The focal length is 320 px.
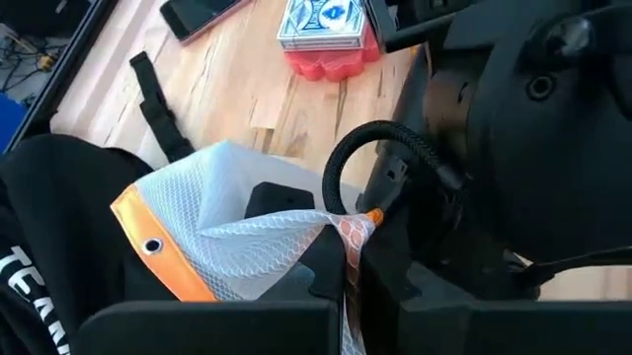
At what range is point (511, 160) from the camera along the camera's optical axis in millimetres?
85

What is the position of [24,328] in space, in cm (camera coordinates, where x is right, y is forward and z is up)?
(-25.8, 27.8, -13.1)

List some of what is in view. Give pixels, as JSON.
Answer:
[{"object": "black cable", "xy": [337, 163]}]

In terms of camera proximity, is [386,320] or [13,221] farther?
[13,221]

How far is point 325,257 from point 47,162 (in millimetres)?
338

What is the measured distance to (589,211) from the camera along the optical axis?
0.283 ft

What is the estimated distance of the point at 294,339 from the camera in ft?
0.116

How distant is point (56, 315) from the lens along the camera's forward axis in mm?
270

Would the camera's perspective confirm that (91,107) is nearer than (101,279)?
No

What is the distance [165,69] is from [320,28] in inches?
9.34

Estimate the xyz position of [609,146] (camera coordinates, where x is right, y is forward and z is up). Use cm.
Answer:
(7.4, 8.1, 0.9)

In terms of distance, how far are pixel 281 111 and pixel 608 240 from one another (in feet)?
1.019

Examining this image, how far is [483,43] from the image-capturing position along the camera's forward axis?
0.278 ft

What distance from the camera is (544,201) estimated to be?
87 mm

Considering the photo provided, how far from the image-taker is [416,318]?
0.052 meters

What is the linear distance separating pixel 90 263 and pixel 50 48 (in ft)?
8.444

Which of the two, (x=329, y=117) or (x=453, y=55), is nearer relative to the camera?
(x=453, y=55)

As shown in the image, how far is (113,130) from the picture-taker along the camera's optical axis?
0.417 meters
